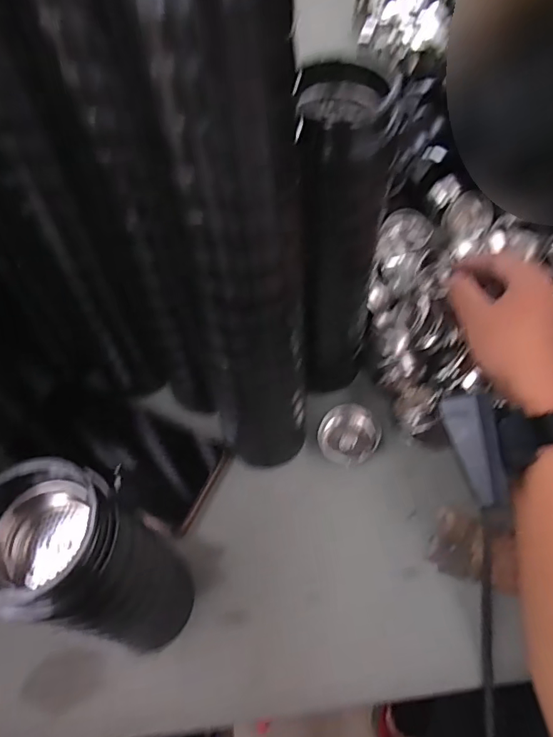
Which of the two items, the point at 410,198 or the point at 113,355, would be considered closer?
the point at 113,355

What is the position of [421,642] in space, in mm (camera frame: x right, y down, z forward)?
(92, 174, 318)

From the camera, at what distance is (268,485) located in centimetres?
37.4

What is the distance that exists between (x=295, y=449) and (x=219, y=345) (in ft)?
0.444

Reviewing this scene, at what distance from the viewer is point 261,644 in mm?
328

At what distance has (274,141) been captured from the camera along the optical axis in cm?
20.0

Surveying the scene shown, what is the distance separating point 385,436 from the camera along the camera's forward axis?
0.387m

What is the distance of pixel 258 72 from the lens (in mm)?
180

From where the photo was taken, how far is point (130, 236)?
11.16 inches

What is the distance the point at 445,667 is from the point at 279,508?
14.3 centimetres

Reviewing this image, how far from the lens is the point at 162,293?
31.4 centimetres

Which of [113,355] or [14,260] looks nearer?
[14,260]

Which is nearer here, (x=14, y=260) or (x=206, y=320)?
(x=206, y=320)

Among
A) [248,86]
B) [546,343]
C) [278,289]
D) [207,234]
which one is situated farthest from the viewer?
[546,343]

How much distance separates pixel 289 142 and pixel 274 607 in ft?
0.941

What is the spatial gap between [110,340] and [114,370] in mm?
37

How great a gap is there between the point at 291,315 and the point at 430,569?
0.200 m

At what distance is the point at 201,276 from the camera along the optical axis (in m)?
0.241

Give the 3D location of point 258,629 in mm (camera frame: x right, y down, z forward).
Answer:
(-12, 173, 332)

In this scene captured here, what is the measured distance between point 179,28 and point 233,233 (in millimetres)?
79

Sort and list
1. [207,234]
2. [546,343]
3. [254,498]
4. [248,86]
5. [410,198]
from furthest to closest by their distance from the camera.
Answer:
[410,198], [254,498], [546,343], [207,234], [248,86]

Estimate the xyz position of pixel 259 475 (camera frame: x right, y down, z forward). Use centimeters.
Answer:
(-1.3, 8.1, 37.7)

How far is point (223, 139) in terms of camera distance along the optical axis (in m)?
0.194
